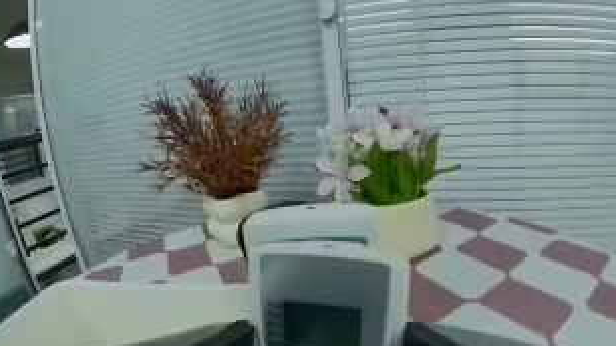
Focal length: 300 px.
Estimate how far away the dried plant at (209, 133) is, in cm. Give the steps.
Actual size ≈ 20.0 cm
Edges: (153, 128), (285, 142)
Size in the image = sqrt((285 - 153)^2 + (142 - 128)^2) = 133 px
Distance = focal length * actual size / size in the image = 300 * 20.0 / 133 = 45.1 cm
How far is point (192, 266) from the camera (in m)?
0.40
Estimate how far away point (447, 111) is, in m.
0.54
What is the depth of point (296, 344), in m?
0.08
